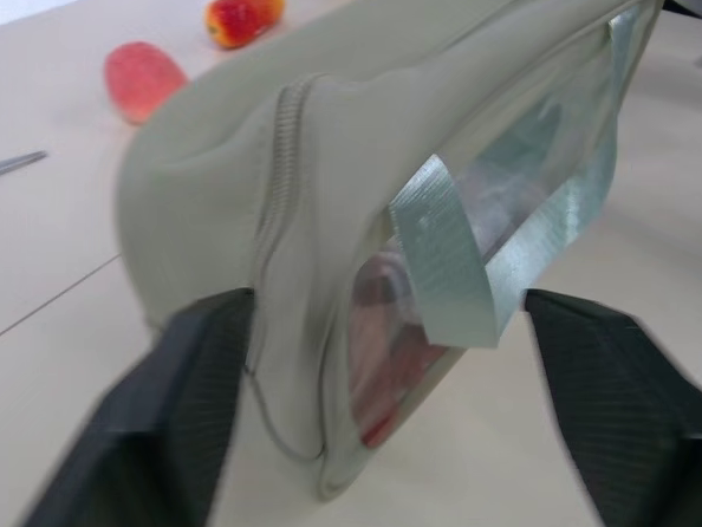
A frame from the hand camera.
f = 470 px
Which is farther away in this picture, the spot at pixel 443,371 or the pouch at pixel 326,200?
the spot at pixel 443,371
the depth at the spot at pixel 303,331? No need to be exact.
Estimated at 12 centimetres.
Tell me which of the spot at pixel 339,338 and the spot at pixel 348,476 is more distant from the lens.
That would be the spot at pixel 348,476.
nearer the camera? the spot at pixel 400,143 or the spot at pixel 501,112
Pretty sure it's the spot at pixel 400,143.
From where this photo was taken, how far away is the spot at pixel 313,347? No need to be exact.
12 centimetres or so.
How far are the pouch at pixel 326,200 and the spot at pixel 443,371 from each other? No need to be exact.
Roughly 14 centimetres in a straight line.
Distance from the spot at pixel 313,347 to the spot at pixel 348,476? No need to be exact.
9 centimetres
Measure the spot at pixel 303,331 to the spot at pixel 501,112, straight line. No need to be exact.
It's about 9 centimetres.
